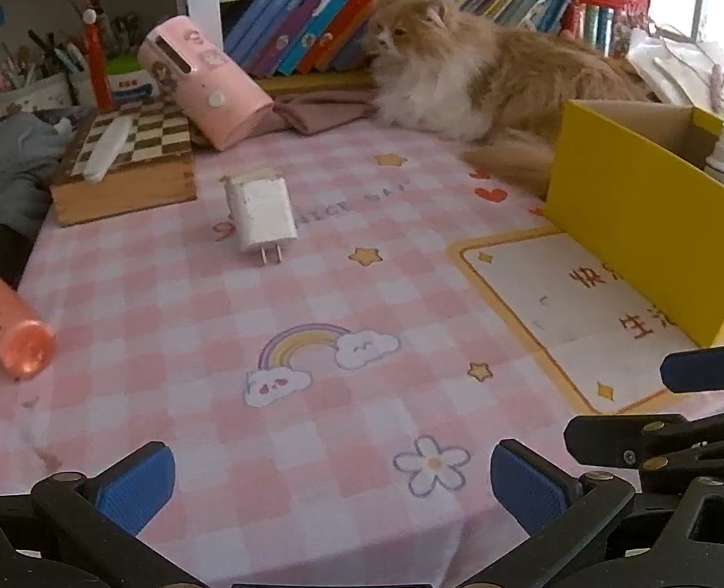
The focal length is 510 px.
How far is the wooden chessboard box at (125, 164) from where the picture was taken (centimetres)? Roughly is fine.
It's roughly 45 cm from the lens.
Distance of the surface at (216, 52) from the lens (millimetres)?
Depth: 535 mm.
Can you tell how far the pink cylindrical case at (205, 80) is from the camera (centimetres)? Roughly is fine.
It's about 52 cm away.
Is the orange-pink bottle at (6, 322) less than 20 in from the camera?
Yes.
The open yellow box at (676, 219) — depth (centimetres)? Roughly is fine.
33 cm, roughly.
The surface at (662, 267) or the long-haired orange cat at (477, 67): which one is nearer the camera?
Closer: the surface at (662, 267)
